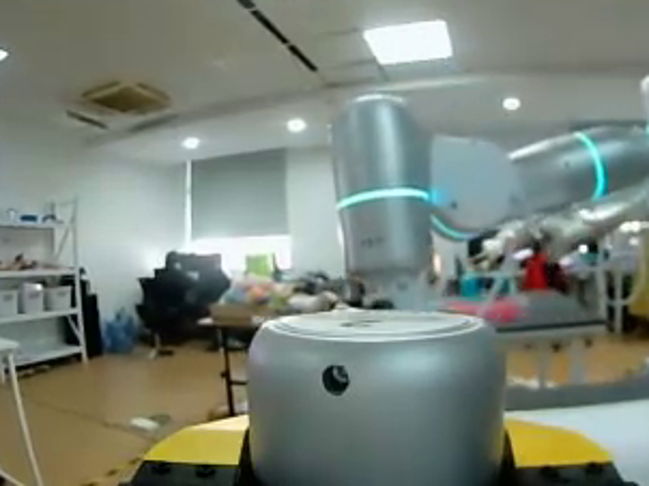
<question>Work out how far the surface at (237, 211) is from the camera's viewpoint.
Options: 14.63 m | 8.96 m | 5.49 m</question>
<answer>5.49 m</answer>
<question>Which object lies further away from the lens, the surface at (228, 22) or the surface at (69, 383)?
Options: the surface at (228, 22) | the surface at (69, 383)</question>
<answer>the surface at (69, 383)</answer>
<question>Out of the surface at (471, 3) and the surface at (127, 82), which one is the farther away?
Options: the surface at (127, 82) | the surface at (471, 3)</question>
<answer>the surface at (127, 82)</answer>
<question>What's the range from the camera to the surface at (20, 336)?
Options: 1.89 m | 5.46 m | 2.69 m | 3.83 m</question>
<answer>3.83 m</answer>
<question>Using depth, how far is the surface at (228, 22) from the surface at (127, 82)?
Options: 1.37 m | 6.94 m | 2.35 m | 4.04 m</question>
<answer>1.37 m</answer>
<question>Find the depth of the surface at (271, 33).
Options: 5.85 m | 3.02 m</question>
<answer>3.02 m</answer>
<question>Now find how far the surface at (271, 33) is from the surface at (20, 336).
Options: 2.06 m | 3.75 m | 6.84 m | 12.46 m</question>
<answer>3.75 m</answer>
<question>distance the surface at (69, 383) and the surface at (471, 3)
Options: 2.14 m | 3.04 m | 4.32 m | 6.15 m</question>
<answer>4.32 m</answer>
